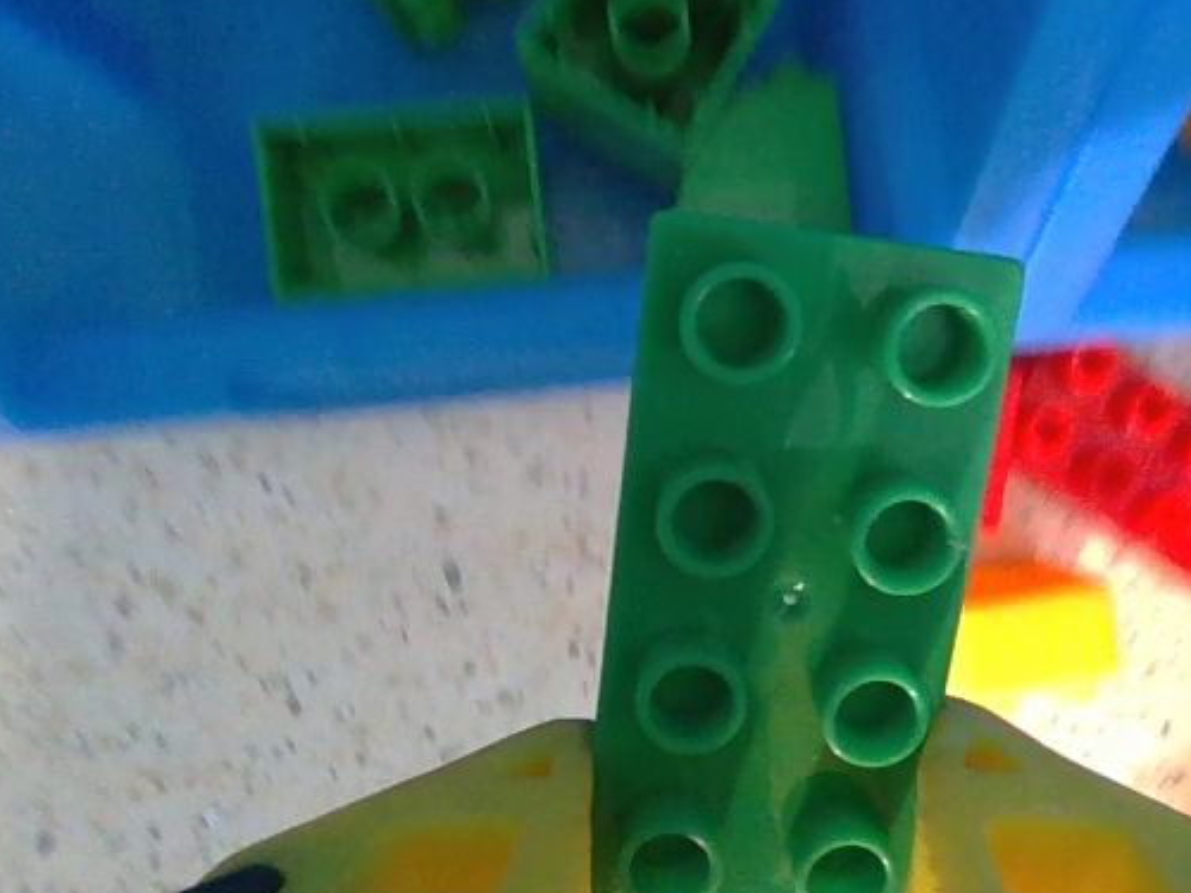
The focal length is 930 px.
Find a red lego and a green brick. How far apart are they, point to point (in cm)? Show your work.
Red lego: at (1108, 439), depth ≈ 18.7 cm
Green brick: at (379, 201), depth ≈ 16.7 cm
Offset in the image plane ≈ 14.6 cm
Depth offset = 18.7 - 16.7 = 2.0 cm
Straight-line distance = √(offset in the image plane² + depth offset²) = √(14.6² + 2.0²) = 14.7 cm
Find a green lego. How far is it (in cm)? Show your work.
Pixel: (818, 372)
Edge pixels: (615, 552), (961, 604)
Span in the image = √((961 - 615)² + (604 - 552)²) = 350 px
True span ≈ 3.1 cm
Distance = focal length × true span / span in the image = 930 × 3.1 / 350 = 8.2 cm
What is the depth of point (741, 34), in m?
0.163
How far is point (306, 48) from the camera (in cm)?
18.1
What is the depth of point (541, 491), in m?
0.193
